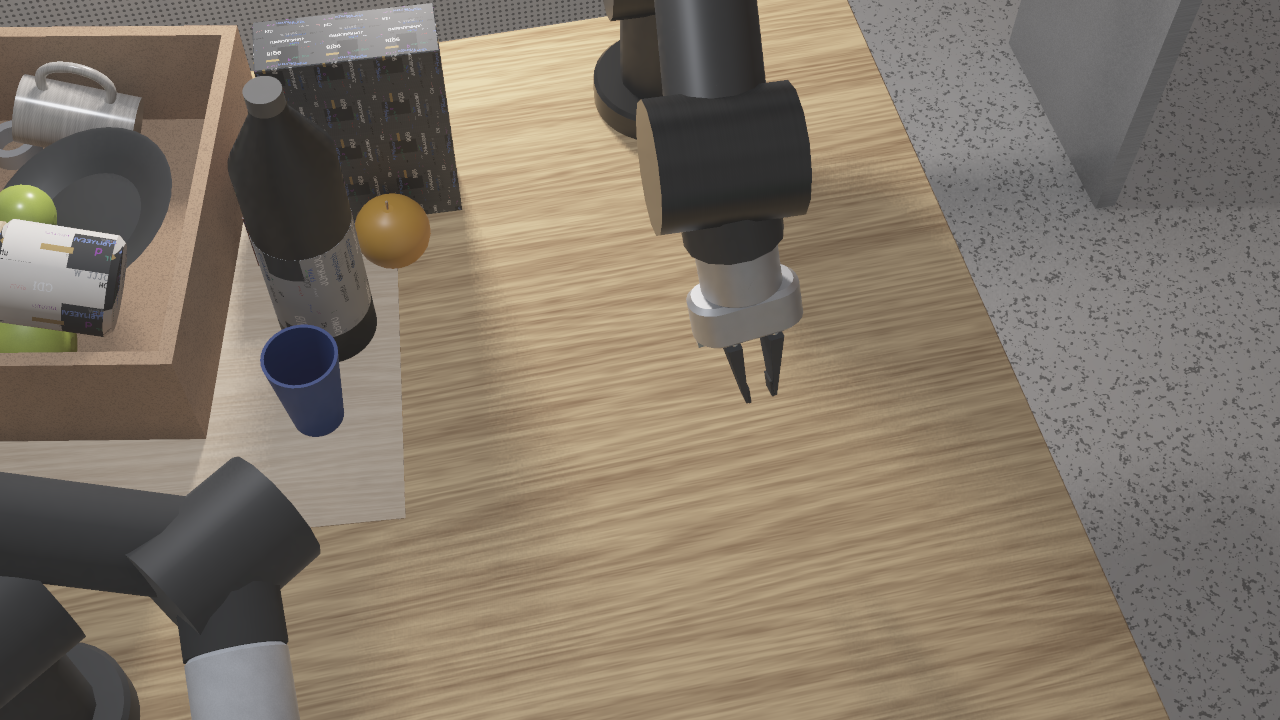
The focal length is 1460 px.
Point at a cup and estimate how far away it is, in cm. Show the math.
Location: (301, 365)
Edges: (283, 329), (339, 425)
Size in the image = √((339 − 283)² + (425 − 329)²) = 111 px
True size ≈ 10.2 cm
Depth = focal length × true size / size in the image = 1460 × 10.2 / 111 = 134.2 cm
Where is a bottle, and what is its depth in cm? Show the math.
Location: (300, 219)
Edges: (248, 231), (349, 206)
Size in the image = √((349 − 248)² + (231 − 206)²) = 104 px
True size ≈ 8.5 cm
Depth = focal length × true size / size in the image = 1460 × 8.5 / 104 = 119.3 cm
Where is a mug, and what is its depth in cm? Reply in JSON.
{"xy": [69, 106], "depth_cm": 142.2}
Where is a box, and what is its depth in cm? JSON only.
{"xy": [370, 98], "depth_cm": 131.3}
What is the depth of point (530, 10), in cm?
193.1
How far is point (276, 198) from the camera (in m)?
1.162
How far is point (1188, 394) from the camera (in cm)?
214.2
